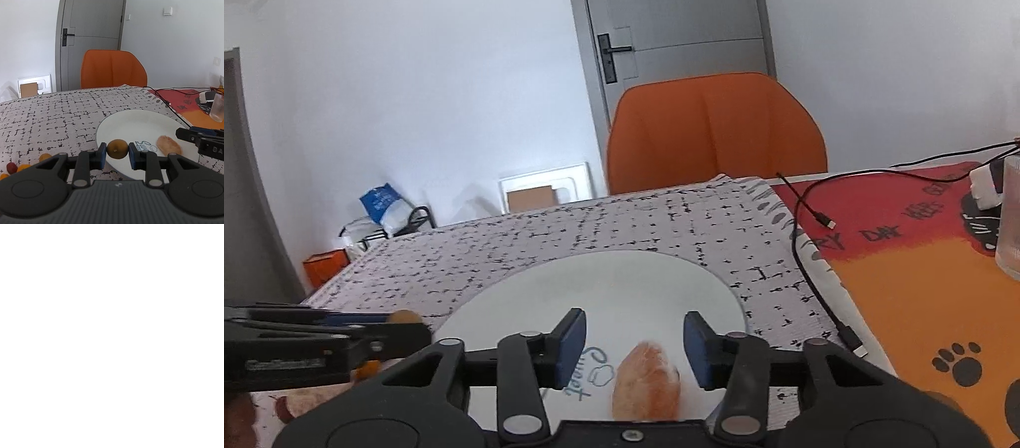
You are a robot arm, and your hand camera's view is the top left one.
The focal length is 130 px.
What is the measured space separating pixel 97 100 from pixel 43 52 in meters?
1.369

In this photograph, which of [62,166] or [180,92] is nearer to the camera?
[62,166]

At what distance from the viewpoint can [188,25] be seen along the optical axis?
0.684 metres

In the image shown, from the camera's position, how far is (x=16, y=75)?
1260 millimetres

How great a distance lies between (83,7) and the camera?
117.9 cm

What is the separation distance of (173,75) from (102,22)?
3.803 feet

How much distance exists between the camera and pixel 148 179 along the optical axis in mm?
62

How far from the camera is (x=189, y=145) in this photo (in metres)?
0.225

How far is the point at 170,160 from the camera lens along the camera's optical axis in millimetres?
80

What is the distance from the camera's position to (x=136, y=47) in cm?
134.5

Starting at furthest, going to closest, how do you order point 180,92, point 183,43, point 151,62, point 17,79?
point 17,79
point 151,62
point 183,43
point 180,92

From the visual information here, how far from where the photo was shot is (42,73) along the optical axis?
1.414 metres

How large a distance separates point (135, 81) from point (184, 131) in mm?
728

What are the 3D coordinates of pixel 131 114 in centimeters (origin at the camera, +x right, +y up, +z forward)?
(4.6, -0.7, 30.6)

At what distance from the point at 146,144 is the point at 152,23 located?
126.1cm

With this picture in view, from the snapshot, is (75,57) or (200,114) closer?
(200,114)

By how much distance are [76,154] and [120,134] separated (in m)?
0.101

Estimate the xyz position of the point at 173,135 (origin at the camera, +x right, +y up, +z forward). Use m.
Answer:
(0.142, -0.054, 0.269)

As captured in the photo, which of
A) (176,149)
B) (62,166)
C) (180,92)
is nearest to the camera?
(62,166)

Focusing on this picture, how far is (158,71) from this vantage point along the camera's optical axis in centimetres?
110.3

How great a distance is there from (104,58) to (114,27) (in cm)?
109.1

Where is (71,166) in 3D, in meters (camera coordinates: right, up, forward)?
(-0.032, -0.041, 0.089)

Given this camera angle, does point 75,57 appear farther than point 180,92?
Yes
